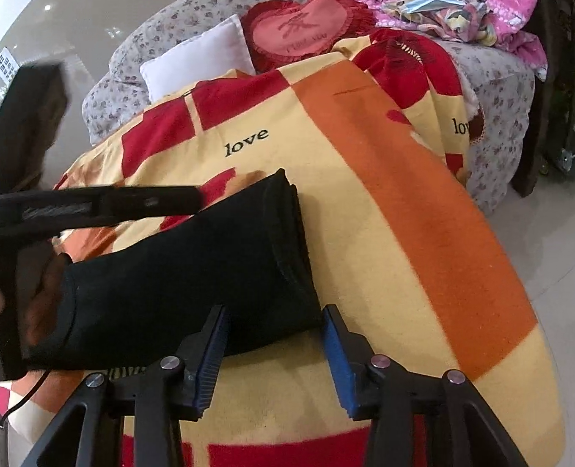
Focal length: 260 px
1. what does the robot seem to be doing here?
folding clothes
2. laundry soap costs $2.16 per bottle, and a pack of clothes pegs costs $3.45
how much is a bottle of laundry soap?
a bottle of laundry soap costs $2.16.
3. Distance of the red heart cushion at (302, 27) from the lens (cm)? Digits only.
61.7
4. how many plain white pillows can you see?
just one
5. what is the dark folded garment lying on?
a striped bed cover
